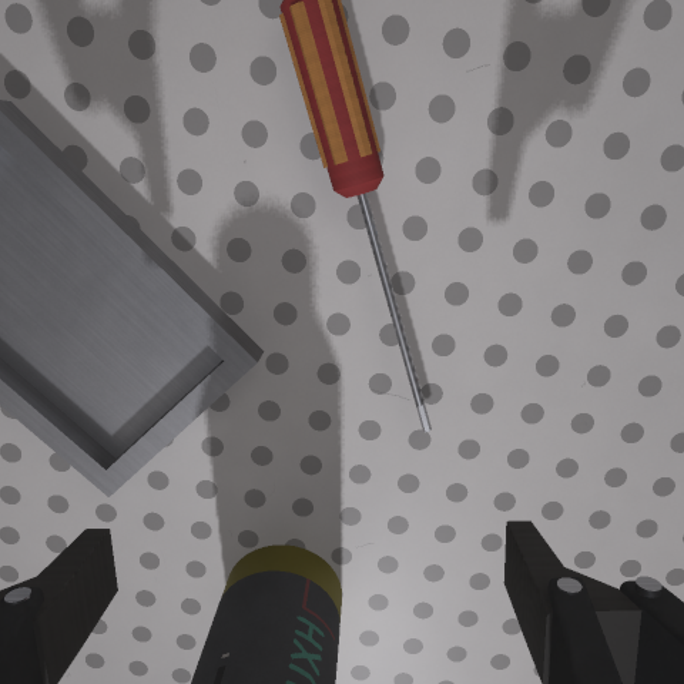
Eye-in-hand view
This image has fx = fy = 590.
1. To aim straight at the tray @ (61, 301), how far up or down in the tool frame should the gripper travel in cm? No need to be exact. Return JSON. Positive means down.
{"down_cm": -5}
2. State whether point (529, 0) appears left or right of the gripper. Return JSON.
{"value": "right"}
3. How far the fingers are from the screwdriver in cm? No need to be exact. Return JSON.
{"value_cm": 11}
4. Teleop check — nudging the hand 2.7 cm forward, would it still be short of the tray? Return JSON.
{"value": true}
